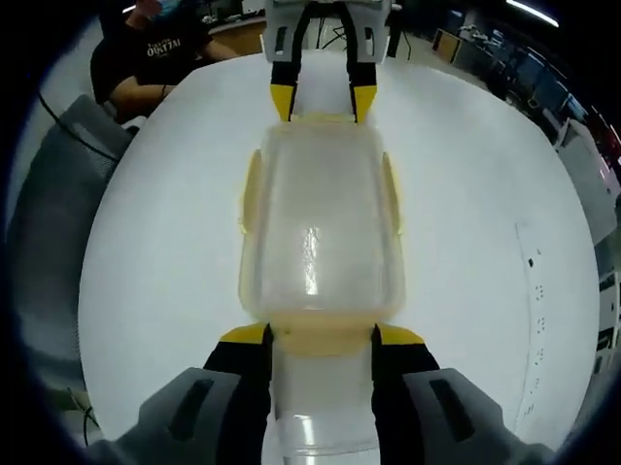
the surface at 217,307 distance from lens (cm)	13
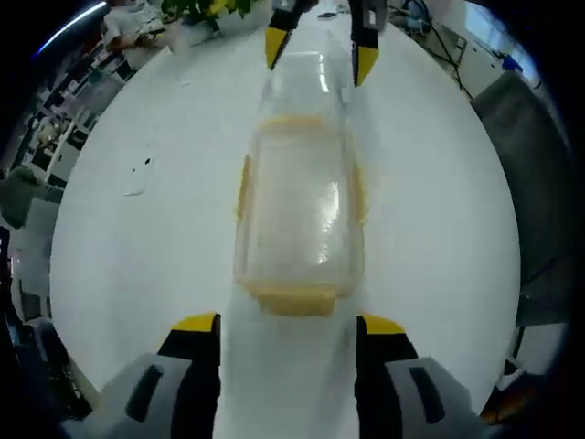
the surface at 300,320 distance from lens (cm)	15
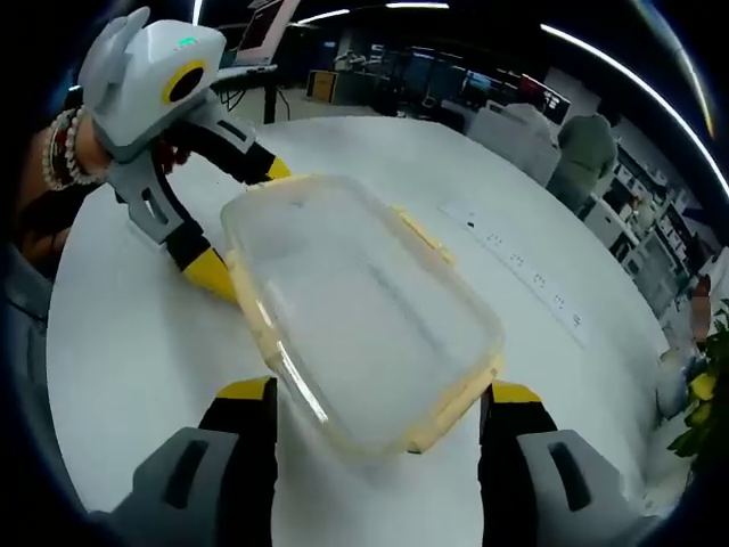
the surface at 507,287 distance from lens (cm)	25
